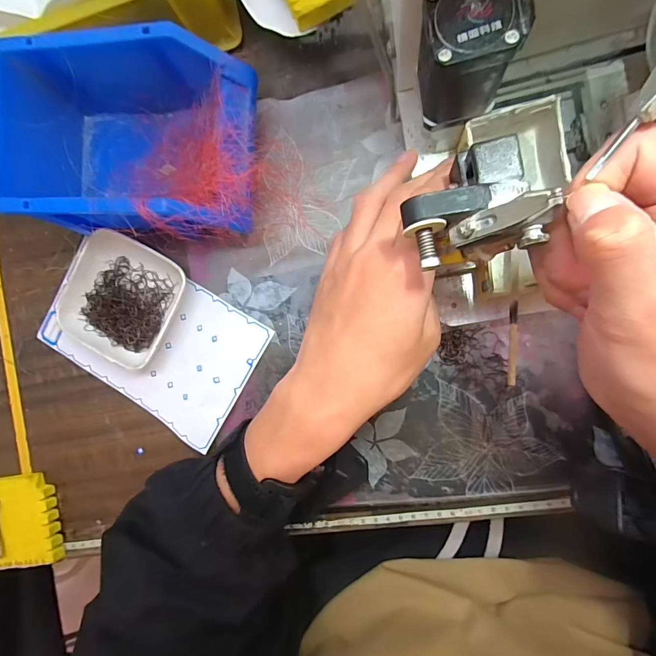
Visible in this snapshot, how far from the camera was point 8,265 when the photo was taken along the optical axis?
0.361m

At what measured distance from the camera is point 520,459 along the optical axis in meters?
0.283

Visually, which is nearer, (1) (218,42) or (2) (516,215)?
(2) (516,215)

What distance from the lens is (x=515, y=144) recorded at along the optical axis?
16.9 cm

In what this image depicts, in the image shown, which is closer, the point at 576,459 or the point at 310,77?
the point at 576,459

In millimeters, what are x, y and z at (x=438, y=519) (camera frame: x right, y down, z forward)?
(86, 150, 289)

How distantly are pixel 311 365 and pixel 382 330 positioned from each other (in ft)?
0.149

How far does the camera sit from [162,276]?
330 mm

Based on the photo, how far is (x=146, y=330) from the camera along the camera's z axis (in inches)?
12.77

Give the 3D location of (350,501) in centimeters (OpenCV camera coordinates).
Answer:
(1.8, 14.0, 30.0)

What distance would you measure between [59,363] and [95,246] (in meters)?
0.116

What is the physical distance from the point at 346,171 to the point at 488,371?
0.632ft

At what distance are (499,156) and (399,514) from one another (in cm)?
25.6

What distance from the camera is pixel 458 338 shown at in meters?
0.287

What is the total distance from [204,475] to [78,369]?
0.630 feet

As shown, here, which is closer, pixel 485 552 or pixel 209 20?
pixel 209 20

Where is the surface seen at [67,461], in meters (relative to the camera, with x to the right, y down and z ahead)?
(-0.246, 0.127, 0.348)

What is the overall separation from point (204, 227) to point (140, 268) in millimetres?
111

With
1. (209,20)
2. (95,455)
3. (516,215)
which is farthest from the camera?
(95,455)

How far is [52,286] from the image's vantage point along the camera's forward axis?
350mm

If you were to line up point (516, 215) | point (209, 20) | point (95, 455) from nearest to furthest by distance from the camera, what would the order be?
point (516, 215), point (209, 20), point (95, 455)

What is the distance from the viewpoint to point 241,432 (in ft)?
0.784

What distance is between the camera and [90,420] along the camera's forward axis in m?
0.340
